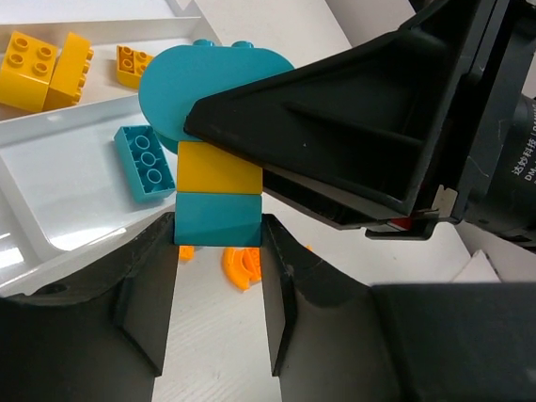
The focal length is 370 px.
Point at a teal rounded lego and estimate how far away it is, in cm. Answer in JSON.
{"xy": [185, 74], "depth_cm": 14.2}
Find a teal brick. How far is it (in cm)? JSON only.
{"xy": [209, 218], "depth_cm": 13.8}
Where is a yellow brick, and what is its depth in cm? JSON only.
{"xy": [209, 170], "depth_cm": 14.0}
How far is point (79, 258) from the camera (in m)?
0.261
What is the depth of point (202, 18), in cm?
42.1
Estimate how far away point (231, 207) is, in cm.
13.9
